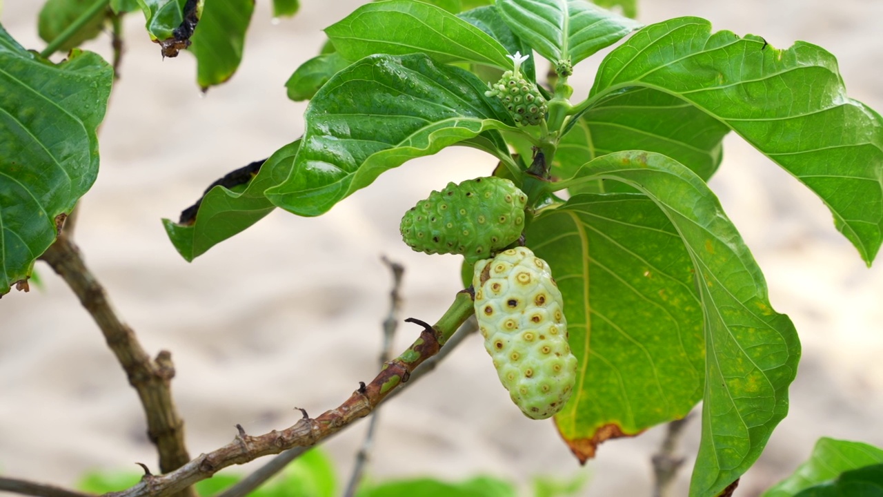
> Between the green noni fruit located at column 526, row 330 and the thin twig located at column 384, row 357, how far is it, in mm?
Best guess: 380 millimetres.
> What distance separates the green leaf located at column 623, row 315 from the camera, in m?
Maybe 0.769 metres.
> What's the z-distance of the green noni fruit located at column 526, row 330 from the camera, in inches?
About 25.3 inches.
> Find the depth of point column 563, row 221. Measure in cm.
74.6 centimetres, roughly.
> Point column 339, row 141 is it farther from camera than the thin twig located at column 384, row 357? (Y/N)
N
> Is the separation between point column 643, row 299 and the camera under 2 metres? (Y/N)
Y
